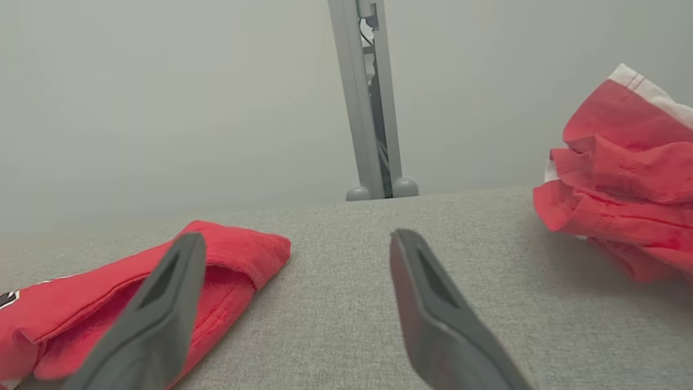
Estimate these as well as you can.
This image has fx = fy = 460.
Point (3, 249) is at a depth of 46.3 cm.
The nearer to the camera, of point (361, 88) and point (351, 274), is point (351, 274).
From the lens, point (58, 290) is about 25.4 cm away.
Of point (620, 72) and point (66, 141), the one with the larger depth is point (66, 141).
